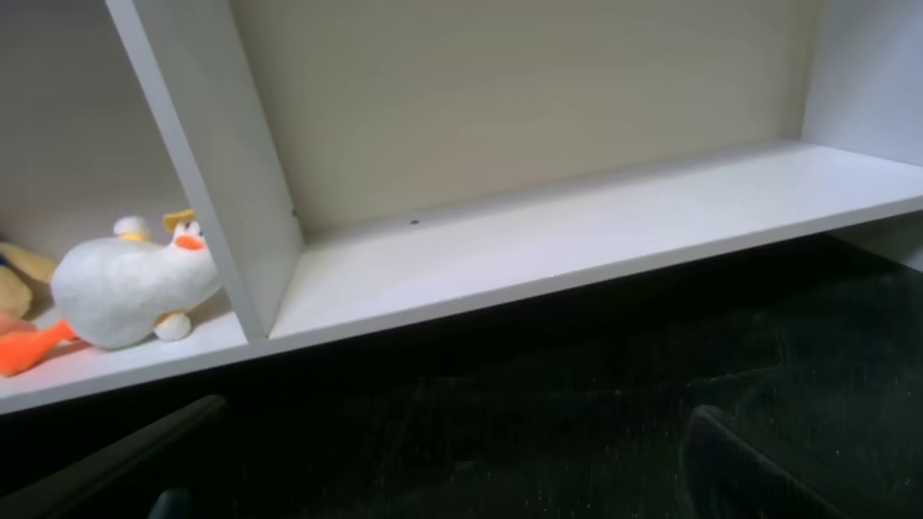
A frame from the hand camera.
Which half of the frame is the better place to drop a tool that must not touch the white duck plush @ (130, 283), right or left? right
Does a leftward nudge carry the white duck plush away from the centre or toward the centre of the image? away from the centre
